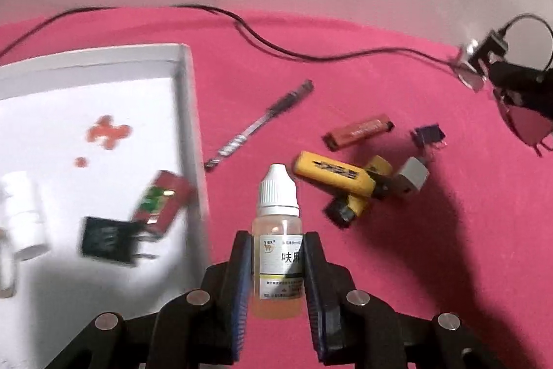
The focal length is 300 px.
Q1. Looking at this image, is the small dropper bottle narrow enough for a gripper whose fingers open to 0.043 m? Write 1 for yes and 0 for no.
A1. 1

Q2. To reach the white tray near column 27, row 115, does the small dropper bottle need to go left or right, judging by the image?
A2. left

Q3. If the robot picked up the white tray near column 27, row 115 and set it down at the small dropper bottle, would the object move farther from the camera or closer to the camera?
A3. closer

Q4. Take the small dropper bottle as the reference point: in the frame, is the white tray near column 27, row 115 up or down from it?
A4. up

